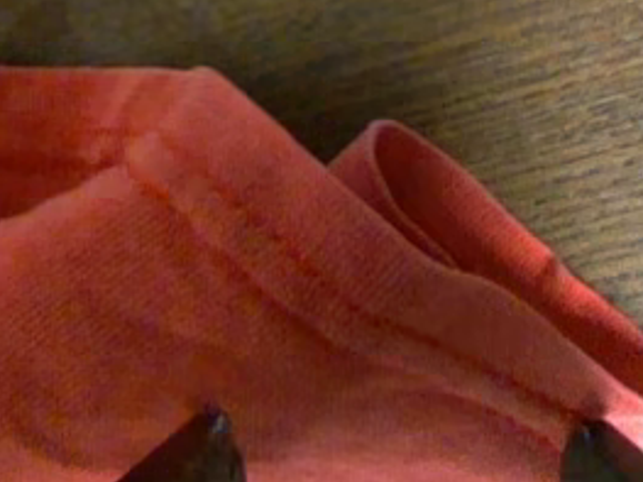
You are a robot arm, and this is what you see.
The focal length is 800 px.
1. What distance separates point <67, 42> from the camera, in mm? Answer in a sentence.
Looking through the camera, point <67, 42> is about 127 millimeters away.
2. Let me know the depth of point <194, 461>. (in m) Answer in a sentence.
From the lens, point <194, 461> is about 0.083 meters away.
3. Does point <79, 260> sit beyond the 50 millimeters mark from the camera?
yes
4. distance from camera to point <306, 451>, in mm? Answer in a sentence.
The distance from the camera to point <306, 451> is 108 millimeters.
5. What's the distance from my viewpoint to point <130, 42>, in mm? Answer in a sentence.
From where the picture was taken, point <130, 42> is about 123 millimeters away.
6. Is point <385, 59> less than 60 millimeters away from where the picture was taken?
no
